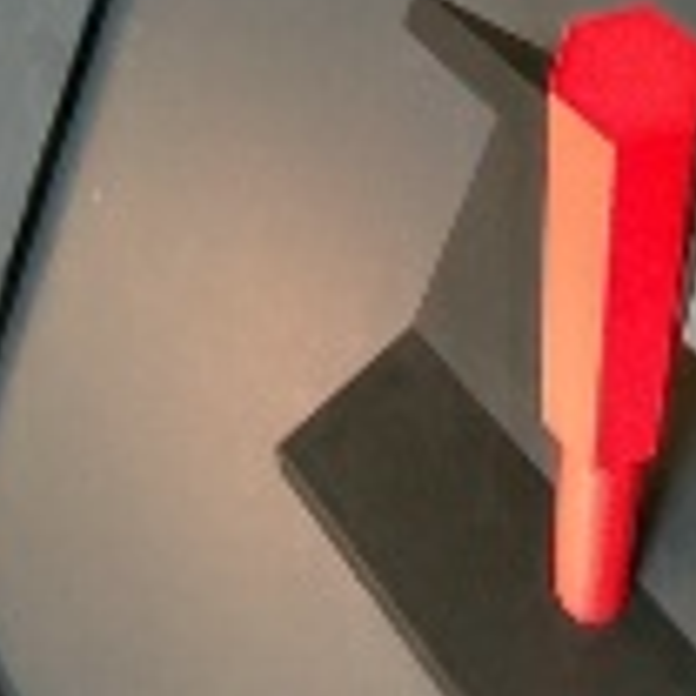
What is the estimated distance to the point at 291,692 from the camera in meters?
0.28

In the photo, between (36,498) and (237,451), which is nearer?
(237,451)

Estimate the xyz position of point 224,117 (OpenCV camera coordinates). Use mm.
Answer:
(-35, -50, 300)

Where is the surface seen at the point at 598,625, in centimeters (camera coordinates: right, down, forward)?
(5.0, 4.1, 20.6)

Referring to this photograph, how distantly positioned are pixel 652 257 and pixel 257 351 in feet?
0.53

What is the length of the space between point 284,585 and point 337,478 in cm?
6.4

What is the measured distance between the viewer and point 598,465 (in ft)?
0.56

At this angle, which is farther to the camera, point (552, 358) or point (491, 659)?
point (491, 659)

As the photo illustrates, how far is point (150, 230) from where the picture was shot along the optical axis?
0.32m

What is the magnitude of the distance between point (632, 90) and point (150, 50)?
21.6cm

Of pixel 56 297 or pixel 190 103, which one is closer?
pixel 190 103

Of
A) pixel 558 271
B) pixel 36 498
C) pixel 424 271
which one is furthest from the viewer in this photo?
pixel 36 498

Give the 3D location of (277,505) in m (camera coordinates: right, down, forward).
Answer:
(-0.018, 0.031, 0.285)

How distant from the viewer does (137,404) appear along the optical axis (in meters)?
0.32

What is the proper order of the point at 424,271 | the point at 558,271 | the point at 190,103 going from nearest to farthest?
the point at 558,271 → the point at 424,271 → the point at 190,103

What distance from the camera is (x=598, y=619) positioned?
0.673ft

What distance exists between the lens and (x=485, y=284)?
23.4cm

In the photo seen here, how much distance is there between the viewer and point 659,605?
0.679ft

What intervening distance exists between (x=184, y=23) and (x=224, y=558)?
0.388 feet

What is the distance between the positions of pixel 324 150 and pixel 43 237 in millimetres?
124

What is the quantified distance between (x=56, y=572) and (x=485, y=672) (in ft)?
0.61

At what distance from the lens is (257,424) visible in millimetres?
290

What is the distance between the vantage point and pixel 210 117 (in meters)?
0.30
